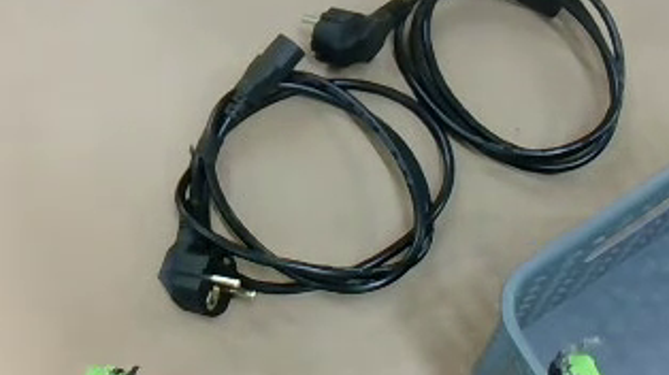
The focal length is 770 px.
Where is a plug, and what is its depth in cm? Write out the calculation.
Location: (197, 275)
Endpoints: (181, 308), (222, 254)
Size in the image = sqrt((222 - 181)^2 + (308 - 254)^2) = 68 px
Actual size ≈ 3.7 cm
Depth = focal length * actual size / size in the image = 770 * 3.7 / 68 = 41.9 cm
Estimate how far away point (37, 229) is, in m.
0.44
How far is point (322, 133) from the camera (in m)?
0.48
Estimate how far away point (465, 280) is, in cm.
43.8
